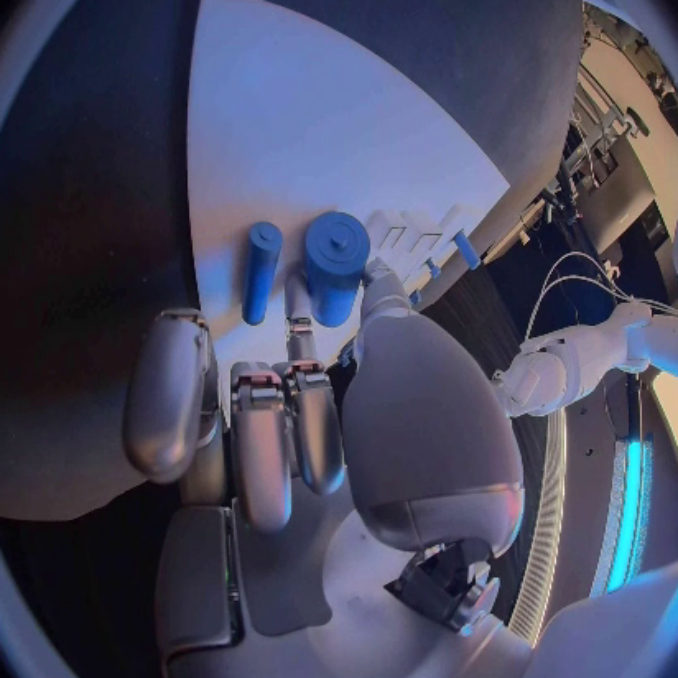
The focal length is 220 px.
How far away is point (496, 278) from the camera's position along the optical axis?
1989 mm

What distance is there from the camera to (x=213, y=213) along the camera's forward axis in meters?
0.071

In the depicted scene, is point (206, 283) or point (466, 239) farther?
point (466, 239)

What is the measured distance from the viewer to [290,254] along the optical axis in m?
0.117

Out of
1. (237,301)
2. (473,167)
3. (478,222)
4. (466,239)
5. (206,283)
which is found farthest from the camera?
(478,222)

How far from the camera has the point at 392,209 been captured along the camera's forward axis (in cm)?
13.9

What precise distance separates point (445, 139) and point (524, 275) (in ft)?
8.341

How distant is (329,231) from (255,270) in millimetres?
41

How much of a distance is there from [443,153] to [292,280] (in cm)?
12.0

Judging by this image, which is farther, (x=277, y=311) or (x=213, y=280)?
(x=277, y=311)

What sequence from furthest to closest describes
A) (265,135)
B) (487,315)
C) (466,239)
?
(487,315)
(466,239)
(265,135)

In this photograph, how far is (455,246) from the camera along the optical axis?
0.978 feet

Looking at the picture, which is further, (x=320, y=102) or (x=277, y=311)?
(x=277, y=311)

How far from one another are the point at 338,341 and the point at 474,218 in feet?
0.803

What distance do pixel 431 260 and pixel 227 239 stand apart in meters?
0.257

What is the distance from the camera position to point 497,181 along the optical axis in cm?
20.4

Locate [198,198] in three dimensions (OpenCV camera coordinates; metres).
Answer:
(-0.050, -0.039, 0.063)

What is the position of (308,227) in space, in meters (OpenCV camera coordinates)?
(-0.016, -0.047, 0.110)

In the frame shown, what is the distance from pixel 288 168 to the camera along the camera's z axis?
77 mm

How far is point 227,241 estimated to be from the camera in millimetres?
85

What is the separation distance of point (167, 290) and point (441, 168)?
178 millimetres

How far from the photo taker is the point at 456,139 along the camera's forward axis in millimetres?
111

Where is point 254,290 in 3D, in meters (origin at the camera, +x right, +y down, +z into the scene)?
(-0.040, -0.018, 0.098)
